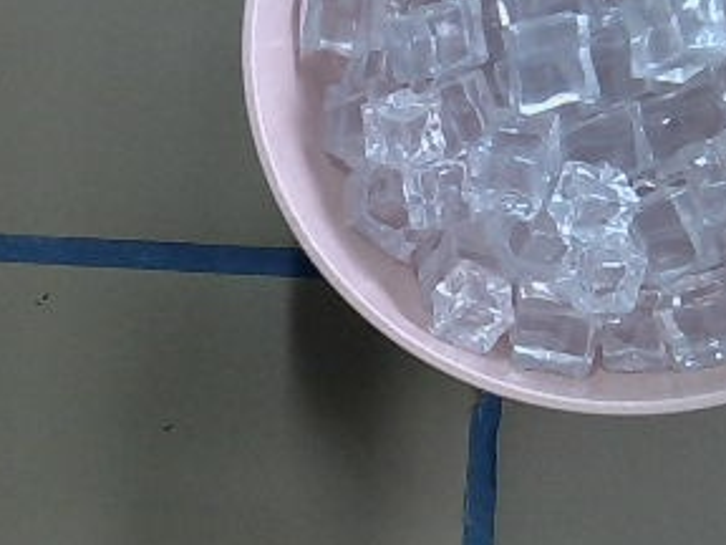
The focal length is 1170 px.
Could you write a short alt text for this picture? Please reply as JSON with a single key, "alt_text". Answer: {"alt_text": "A pale pink bowl of clear, ice-like cubes on a grey-brown surface marked with blue strips"}
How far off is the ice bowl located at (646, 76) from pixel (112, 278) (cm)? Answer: 19.6
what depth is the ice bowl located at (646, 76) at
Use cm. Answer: 34.6
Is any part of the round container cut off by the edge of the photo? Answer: Yes, it runs out of view at the top and right.
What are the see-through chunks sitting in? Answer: They are sitting in a pale pink bowl.
